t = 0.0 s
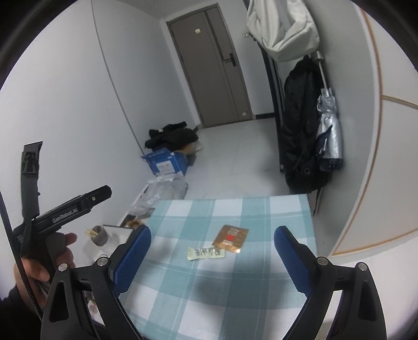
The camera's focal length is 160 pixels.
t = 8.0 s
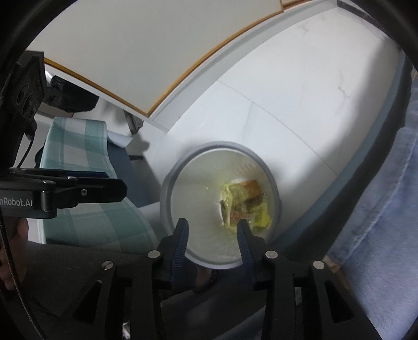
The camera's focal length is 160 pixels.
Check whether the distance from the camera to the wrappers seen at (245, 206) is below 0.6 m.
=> Yes.
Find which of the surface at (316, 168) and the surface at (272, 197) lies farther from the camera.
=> The surface at (316, 168).
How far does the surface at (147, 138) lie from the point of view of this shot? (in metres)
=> 0.672 m.
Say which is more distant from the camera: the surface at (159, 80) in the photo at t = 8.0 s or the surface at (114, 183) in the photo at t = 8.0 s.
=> The surface at (159, 80) in the photo at t = 8.0 s.
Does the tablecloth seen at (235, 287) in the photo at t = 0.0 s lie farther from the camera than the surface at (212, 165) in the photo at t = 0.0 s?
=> No.
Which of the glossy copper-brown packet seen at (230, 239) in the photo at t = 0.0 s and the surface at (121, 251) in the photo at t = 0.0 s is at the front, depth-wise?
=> The surface at (121, 251) in the photo at t = 0.0 s.
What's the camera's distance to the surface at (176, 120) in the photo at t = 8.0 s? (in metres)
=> 0.609 m.
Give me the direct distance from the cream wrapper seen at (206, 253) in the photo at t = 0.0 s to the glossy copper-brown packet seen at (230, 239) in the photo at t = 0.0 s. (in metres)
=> 0.059 m.
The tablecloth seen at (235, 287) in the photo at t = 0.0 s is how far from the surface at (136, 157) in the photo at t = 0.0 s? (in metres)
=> 1.299 m.
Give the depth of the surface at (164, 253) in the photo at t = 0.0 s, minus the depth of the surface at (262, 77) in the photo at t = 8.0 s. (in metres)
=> -0.145 m.
